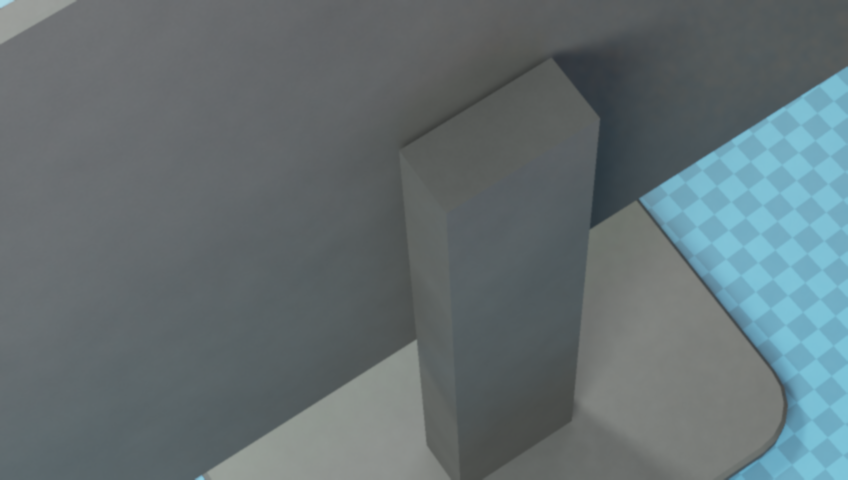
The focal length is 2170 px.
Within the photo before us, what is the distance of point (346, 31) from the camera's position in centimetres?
56.8

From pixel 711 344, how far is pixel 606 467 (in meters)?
0.070

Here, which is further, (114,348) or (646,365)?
(646,365)

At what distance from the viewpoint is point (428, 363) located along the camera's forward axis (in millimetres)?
787

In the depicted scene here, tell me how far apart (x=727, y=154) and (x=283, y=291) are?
0.327m

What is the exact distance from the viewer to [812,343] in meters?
0.912

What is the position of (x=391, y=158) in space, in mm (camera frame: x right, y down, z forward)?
(-10, -24, 648)

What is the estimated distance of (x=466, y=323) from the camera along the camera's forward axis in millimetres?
720

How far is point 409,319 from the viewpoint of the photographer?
76.5 centimetres

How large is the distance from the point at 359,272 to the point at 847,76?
34.3 centimetres

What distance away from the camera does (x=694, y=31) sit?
2.323 feet

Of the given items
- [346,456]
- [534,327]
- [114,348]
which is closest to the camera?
[114,348]

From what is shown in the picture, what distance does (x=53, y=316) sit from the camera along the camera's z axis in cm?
59.9

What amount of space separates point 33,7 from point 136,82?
0.050m

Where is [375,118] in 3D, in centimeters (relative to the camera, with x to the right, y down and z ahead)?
(-1.4, -3.5, 61.9)

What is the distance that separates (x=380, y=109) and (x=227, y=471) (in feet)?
1.011

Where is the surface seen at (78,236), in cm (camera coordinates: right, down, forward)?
(-9.1, -0.1, 57.1)

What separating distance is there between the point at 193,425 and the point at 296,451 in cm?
16.8

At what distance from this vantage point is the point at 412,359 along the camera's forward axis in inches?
35.60

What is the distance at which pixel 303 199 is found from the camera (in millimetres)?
634

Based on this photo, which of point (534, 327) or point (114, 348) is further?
point (534, 327)

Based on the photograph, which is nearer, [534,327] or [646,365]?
[534,327]

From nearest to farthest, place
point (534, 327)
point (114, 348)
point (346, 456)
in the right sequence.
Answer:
point (114, 348), point (534, 327), point (346, 456)
